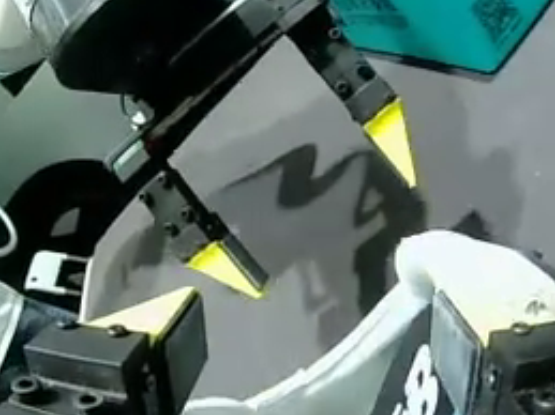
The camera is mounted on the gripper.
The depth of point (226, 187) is 61 centimetres.
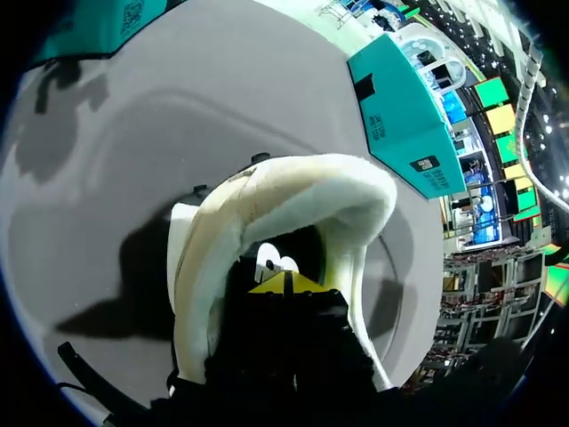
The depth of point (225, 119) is 16 centimetres.
